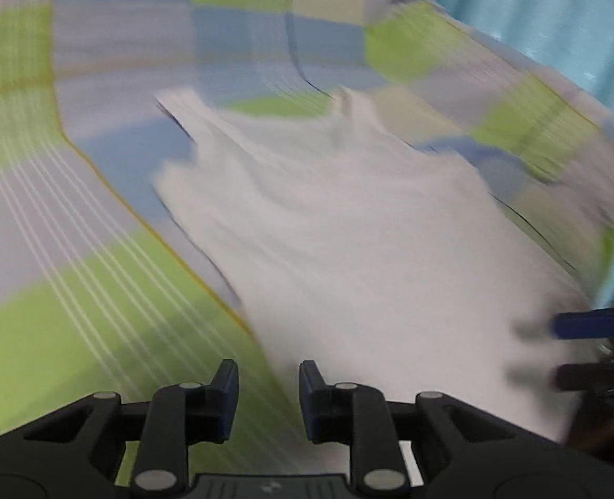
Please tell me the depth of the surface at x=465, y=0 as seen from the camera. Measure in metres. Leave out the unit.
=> 0.725
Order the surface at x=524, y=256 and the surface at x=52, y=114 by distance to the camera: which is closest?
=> surface at x=52, y=114
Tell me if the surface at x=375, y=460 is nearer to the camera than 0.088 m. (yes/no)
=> yes
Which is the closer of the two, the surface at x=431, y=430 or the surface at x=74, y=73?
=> surface at x=431, y=430
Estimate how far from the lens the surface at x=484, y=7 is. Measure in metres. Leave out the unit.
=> 0.699
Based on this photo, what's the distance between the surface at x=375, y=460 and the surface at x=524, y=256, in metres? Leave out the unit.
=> 0.357
